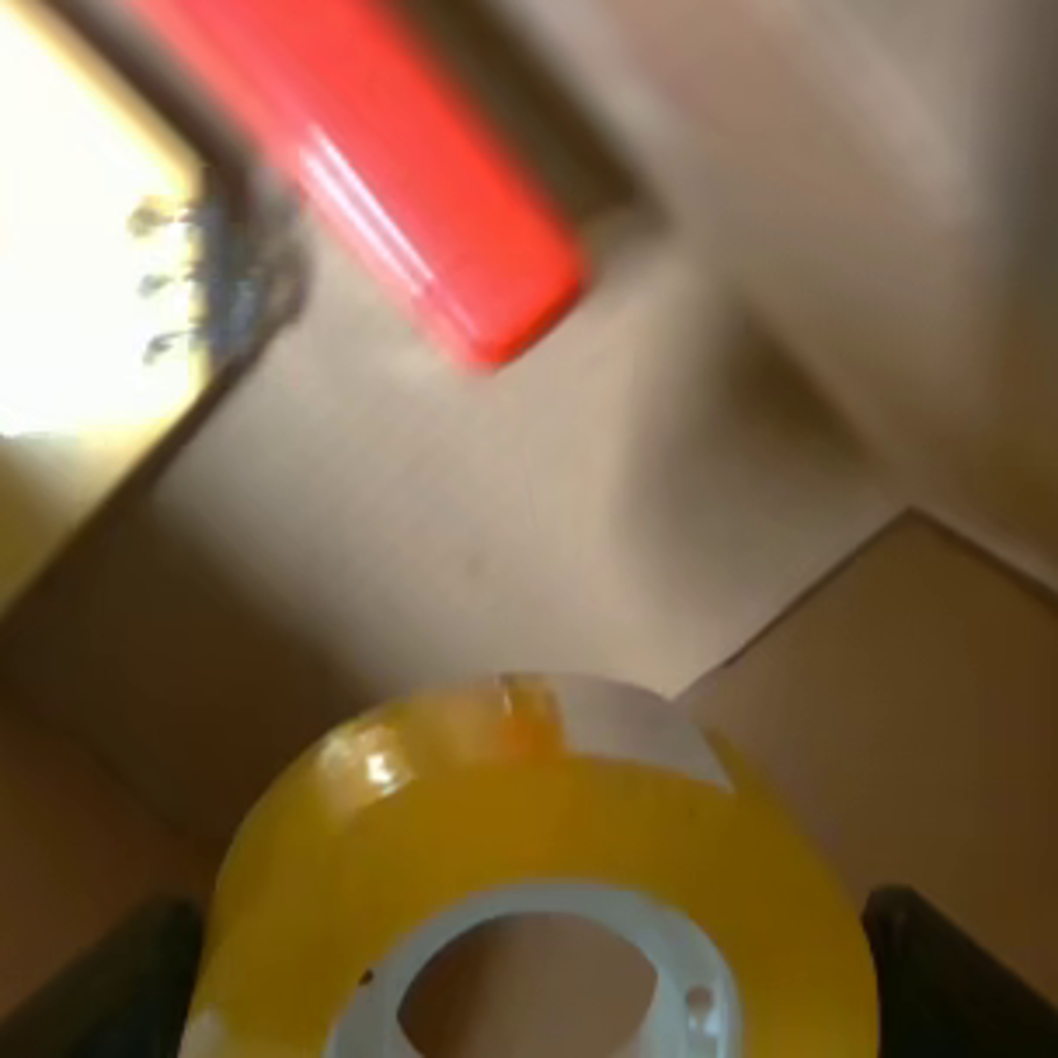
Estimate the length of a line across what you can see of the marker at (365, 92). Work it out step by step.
Real size ≈ 2.1 cm
Opposite edges: (283, 166), (420, 43)
Apparent size = √((420 - 283)² + (166 - 43)²) = 184 px
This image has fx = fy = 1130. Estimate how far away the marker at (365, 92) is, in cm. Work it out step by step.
Distance = focal length × real size / apparent size = 1130 × 2.1 / 184 = 12.9 cm
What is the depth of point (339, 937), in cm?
7.7
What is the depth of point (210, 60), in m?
0.130
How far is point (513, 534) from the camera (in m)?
0.184
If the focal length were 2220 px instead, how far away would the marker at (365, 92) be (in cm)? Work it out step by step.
Distance = focal length × real size / apparent size = 2220 × 2.1 / 184 = 25.3 cm
